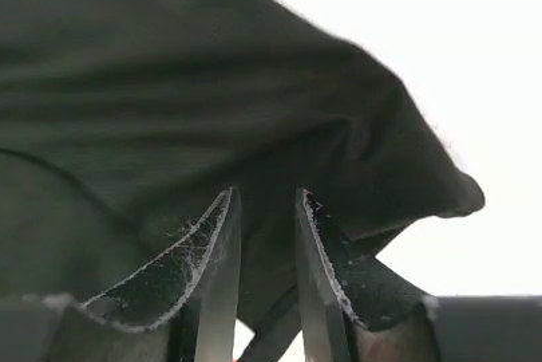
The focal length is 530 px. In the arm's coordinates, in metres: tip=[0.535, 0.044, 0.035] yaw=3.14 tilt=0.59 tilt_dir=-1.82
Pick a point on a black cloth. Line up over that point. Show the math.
Black cloth: pixel (66, 77)
Going straight down, the gripper lands at: (259, 185)
Gap right in the image ~ -0.053 m
Gap up in the image ~ 0.036 m
Image right, in the arm's axes = (cos(yaw), sin(yaw)) = (cos(3.14), sin(3.14)) = (-1.000, 0.002)
Image up, in the arm's axes = (-sin(yaw), cos(yaw)) = (-0.002, -1.000)
Move = gap right * image right + gap up * image up = -0.053 * (-1.000, 0.002) + 0.036 * (-0.002, -1.000) = (0.053, -0.036) m
Goal = tip + move = (0.535, 0.044) + (0.053, -0.036) = (0.588, 0.008) m
Distance to move = sqrt(0.053**2 + (-0.036)**2) = 0.064 m
Lined up already (within 0.02 m)? 0.064 >= 0.02, so no
